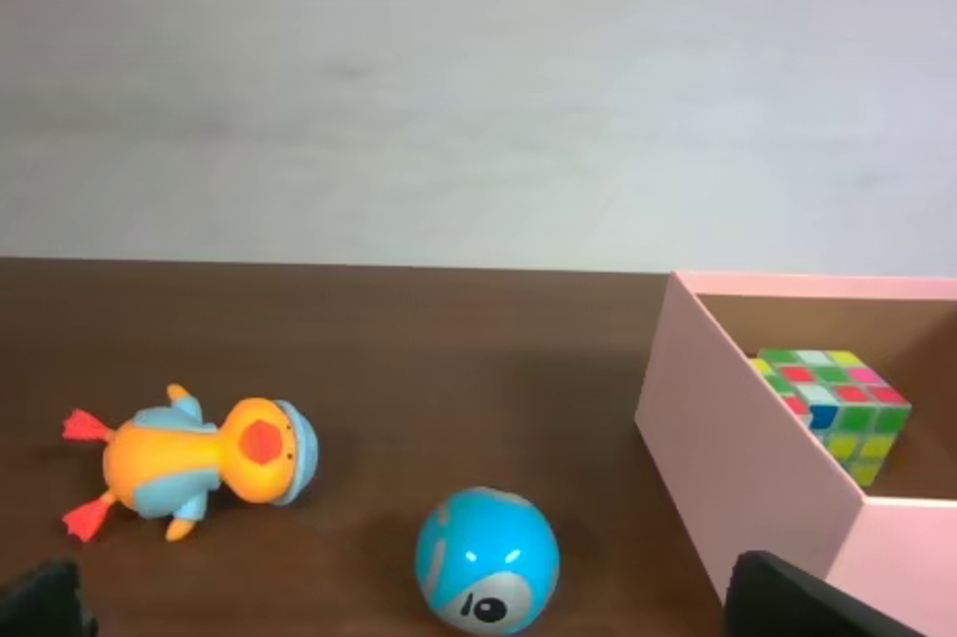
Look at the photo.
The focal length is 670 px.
How far apart sideways are the gripper tips and the orange-and-blue toy, and in what direction? 113 millimetres to the left
What's the spacing between the jaw tips and the multicoloured cube? around 342 millimetres
If the end effector travels 100 millimetres straight along where it's pointed, does it stop short of the orange-and-blue toy? yes
